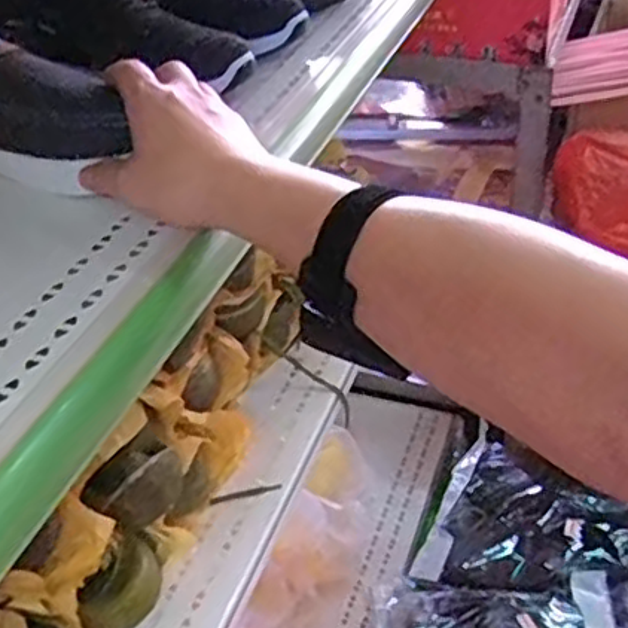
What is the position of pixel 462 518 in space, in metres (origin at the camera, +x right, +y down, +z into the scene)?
(0.200, 0.276, 1.128)

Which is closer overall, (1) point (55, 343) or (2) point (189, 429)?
(1) point (55, 343)

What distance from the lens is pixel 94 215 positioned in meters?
0.542

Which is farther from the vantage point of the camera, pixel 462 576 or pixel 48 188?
pixel 462 576

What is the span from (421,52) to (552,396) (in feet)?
2.547

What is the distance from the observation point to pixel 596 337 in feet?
1.060

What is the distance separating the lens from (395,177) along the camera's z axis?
2.005m

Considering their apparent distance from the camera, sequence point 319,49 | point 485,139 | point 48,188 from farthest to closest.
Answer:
point 485,139, point 319,49, point 48,188

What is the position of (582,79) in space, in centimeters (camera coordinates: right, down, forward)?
(41.4, -36.1, 127.3)

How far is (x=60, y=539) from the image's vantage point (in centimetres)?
58.9

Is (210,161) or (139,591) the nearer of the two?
(210,161)

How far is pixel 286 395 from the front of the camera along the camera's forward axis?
2.870 feet

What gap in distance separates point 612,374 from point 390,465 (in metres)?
0.962

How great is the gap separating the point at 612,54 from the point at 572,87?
2.98 inches

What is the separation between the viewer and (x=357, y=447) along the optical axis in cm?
125.3

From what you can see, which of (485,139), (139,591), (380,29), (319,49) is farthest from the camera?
(485,139)

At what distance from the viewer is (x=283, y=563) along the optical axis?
3.421ft

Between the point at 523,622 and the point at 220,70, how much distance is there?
0.742 meters

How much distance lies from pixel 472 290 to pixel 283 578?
0.763m

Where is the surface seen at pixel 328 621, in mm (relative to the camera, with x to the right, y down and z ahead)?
(19, 392, 1079)

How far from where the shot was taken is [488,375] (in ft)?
1.162

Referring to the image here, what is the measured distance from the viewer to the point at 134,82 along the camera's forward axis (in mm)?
499

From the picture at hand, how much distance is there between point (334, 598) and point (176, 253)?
73.6cm
